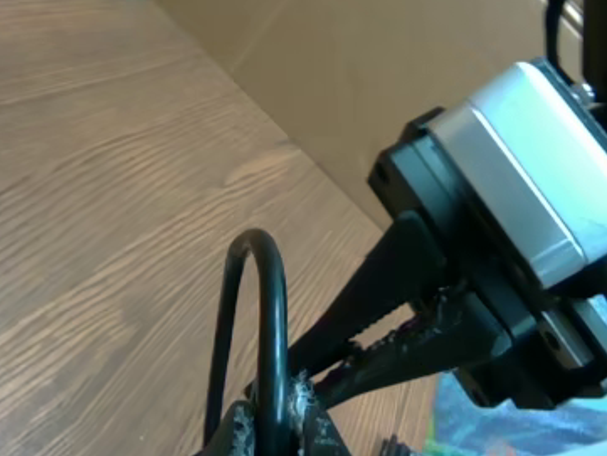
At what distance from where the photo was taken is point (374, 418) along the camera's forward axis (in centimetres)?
66.2

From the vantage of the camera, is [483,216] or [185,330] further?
[185,330]

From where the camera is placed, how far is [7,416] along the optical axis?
399mm

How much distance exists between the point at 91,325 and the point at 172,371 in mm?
87

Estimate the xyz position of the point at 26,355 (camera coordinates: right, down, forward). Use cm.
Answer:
(-22.7, 10.4, 43.6)

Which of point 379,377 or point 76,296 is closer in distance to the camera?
point 379,377

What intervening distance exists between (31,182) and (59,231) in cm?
6.3

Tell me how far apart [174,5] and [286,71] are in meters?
0.238

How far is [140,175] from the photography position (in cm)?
65.9

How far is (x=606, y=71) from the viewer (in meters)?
0.181

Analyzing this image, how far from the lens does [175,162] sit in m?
0.720

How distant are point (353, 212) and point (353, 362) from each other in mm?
787

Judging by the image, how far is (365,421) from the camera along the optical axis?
0.649 m

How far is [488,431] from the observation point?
3.369 ft

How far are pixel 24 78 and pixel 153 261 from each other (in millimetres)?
273

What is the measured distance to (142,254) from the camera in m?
0.584

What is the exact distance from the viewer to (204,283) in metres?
0.617

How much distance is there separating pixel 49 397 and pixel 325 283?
419 millimetres

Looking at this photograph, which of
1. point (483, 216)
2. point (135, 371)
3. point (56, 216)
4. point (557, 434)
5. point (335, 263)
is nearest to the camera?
point (483, 216)

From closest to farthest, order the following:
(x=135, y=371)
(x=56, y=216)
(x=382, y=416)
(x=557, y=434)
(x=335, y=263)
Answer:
(x=135, y=371)
(x=56, y=216)
(x=382, y=416)
(x=335, y=263)
(x=557, y=434)

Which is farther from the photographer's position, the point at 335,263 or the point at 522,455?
the point at 522,455

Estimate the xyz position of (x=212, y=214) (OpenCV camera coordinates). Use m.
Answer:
(-0.118, -0.017, 0.704)

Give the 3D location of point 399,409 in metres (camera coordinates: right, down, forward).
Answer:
(0.123, 0.234, 0.703)
